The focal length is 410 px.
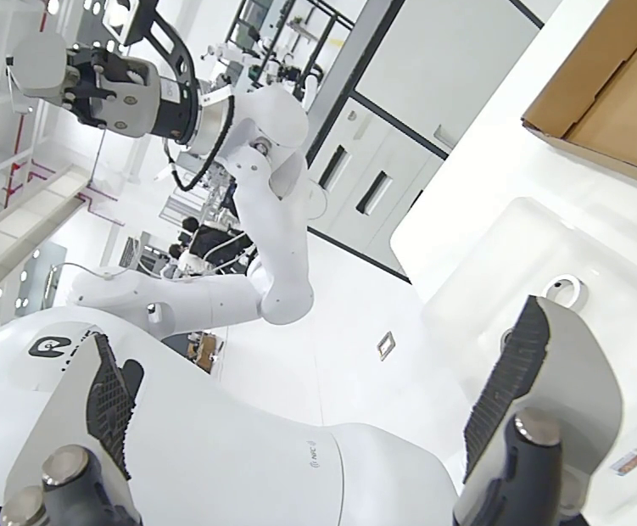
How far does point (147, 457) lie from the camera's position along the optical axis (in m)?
0.355

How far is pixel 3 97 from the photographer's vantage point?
459.8cm

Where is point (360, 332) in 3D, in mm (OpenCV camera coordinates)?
(200, 384, 2185)

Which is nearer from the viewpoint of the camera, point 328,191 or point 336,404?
point 328,191

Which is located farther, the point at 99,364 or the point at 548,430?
the point at 99,364

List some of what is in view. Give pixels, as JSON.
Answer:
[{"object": "small ring", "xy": [565, 289]}]

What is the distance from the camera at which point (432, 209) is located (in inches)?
34.25

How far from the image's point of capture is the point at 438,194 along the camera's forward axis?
0.877 m

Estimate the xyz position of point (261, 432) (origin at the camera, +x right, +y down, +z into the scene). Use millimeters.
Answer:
(-73, 200, 458)

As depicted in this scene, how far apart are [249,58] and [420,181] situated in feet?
12.174

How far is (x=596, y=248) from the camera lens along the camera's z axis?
469 millimetres

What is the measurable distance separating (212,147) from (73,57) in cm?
14.1

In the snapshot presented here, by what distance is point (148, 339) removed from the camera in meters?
0.467

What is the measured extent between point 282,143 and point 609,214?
1.297 feet

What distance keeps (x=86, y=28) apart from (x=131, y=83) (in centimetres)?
562.7

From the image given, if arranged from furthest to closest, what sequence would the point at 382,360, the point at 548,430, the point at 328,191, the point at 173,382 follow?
the point at 382,360, the point at 328,191, the point at 173,382, the point at 548,430

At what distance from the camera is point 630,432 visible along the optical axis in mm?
341

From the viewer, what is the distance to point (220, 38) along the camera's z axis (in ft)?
16.016
